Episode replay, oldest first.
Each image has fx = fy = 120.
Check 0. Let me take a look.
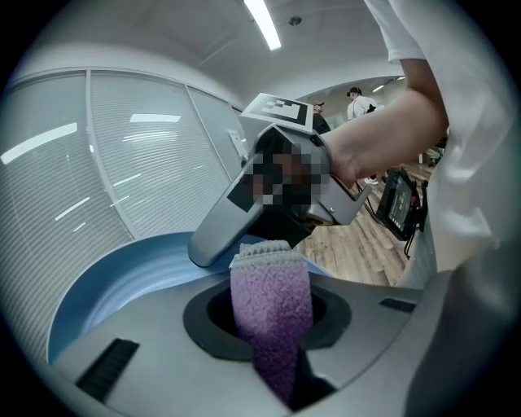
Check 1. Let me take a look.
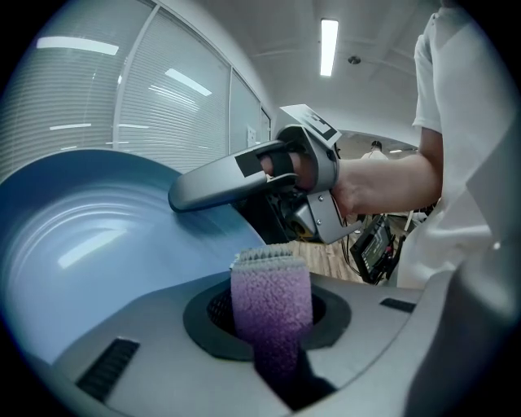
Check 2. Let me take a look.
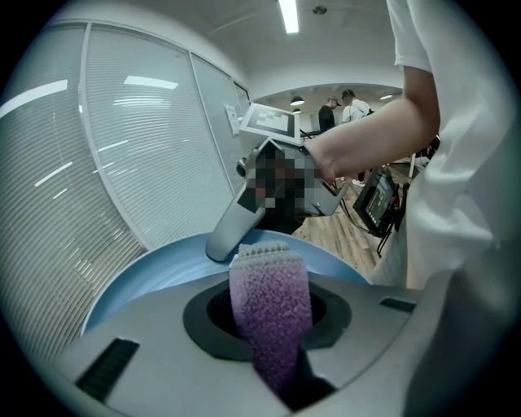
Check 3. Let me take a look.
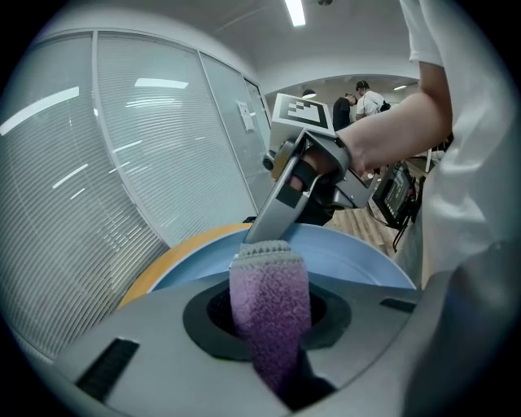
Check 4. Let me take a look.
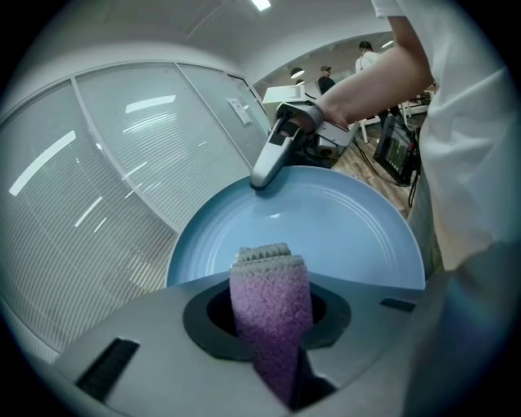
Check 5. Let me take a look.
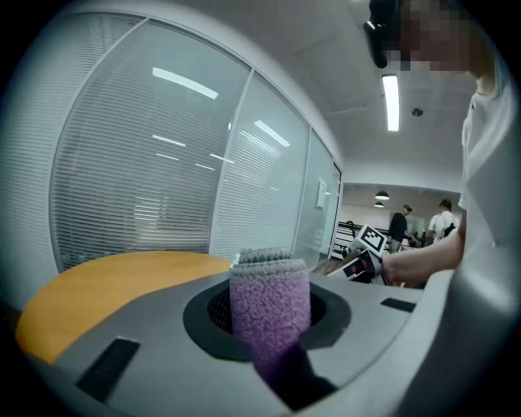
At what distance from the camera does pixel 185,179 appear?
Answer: About 66.7 cm from the camera.
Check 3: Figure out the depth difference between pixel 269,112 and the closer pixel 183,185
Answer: Around 179.4 cm, I think.
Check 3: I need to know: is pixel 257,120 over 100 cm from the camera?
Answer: Yes.
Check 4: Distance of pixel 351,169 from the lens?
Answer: The depth is 154.5 cm.
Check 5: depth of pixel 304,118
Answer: 141.3 cm.
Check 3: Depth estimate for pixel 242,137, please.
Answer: Looks like 151.5 cm.
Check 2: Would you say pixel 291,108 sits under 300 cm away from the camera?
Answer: No.
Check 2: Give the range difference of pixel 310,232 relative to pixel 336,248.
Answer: 26.4 cm.
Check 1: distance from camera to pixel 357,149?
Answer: It's roughly 283.1 cm from the lens.
